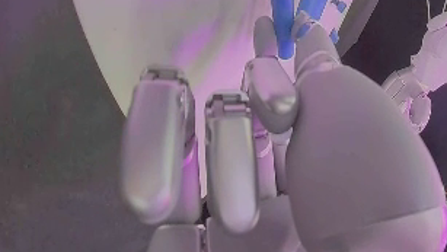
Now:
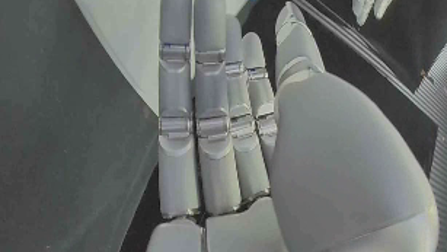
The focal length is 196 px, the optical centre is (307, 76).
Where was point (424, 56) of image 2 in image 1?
out of view
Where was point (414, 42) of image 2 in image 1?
[441, 163]
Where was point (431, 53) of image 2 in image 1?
out of view
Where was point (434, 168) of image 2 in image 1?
out of view
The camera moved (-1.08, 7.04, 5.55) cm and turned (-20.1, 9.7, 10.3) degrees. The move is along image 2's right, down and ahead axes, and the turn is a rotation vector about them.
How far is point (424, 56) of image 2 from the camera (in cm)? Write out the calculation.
Match in image 1: out of view, so can't triangulate
Depth by eye ≈ 115.2 cm
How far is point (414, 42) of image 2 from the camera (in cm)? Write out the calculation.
Match in image 1: (441, 163)
Lens distortion: too large to triangulate
Depth by eye ≈ 112.0 cm
